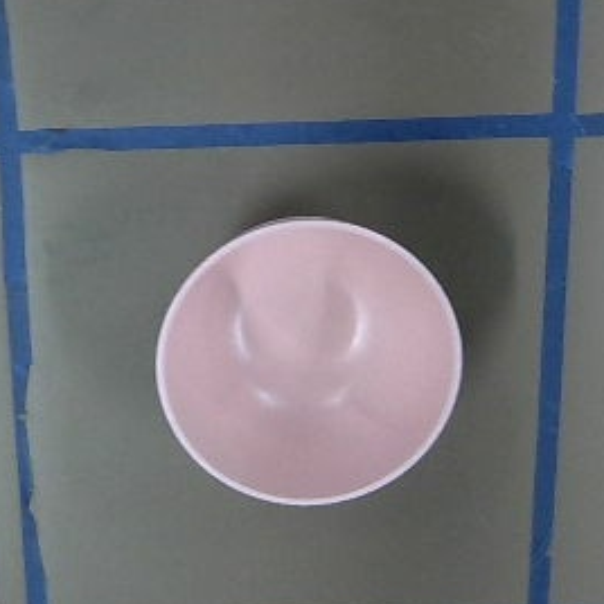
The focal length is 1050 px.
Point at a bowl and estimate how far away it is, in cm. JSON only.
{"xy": [307, 359], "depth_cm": 46.6}
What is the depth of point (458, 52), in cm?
43.8
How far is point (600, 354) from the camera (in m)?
0.467
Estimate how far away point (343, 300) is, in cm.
45.9
